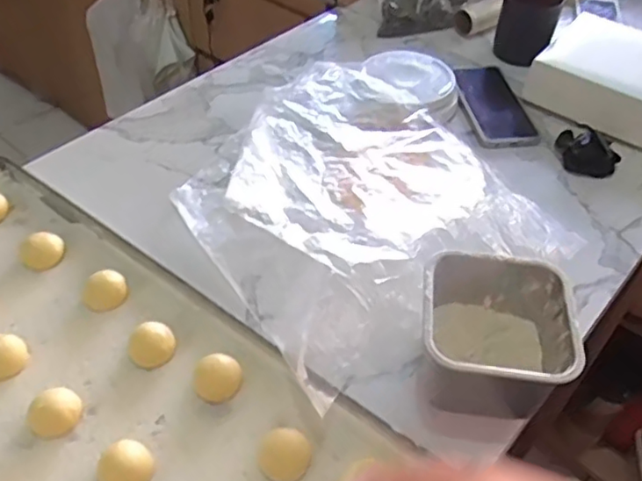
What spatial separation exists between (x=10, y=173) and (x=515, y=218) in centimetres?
56.1

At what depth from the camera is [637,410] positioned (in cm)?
111.6

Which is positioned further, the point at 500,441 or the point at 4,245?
the point at 4,245

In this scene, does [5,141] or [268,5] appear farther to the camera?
[5,141]

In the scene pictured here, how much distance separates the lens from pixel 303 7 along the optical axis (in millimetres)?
1096

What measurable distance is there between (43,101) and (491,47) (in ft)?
5.693

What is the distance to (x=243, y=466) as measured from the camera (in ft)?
1.586

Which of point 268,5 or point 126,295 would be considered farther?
point 268,5

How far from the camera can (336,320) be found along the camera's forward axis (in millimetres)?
546

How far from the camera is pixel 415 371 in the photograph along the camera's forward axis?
54.5 cm

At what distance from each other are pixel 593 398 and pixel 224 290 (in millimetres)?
842

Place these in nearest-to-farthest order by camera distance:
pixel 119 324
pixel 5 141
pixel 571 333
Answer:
1. pixel 571 333
2. pixel 119 324
3. pixel 5 141

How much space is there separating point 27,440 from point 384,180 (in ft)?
1.338

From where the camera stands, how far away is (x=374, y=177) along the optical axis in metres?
0.656

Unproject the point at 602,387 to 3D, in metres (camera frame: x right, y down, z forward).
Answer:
(0.514, 0.269, 1.122)

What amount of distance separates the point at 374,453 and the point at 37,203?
452 mm

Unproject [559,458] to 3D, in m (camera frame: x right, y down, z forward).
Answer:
(0.488, 0.446, 1.254)

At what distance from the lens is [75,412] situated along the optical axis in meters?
0.496

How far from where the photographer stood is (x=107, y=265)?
616mm

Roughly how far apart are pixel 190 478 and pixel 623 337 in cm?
86.9

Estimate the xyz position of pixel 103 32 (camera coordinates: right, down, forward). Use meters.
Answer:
(-0.528, -0.506, 1.488)

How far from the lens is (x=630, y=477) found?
1188mm

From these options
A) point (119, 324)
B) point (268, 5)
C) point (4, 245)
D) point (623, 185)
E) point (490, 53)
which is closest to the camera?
point (119, 324)
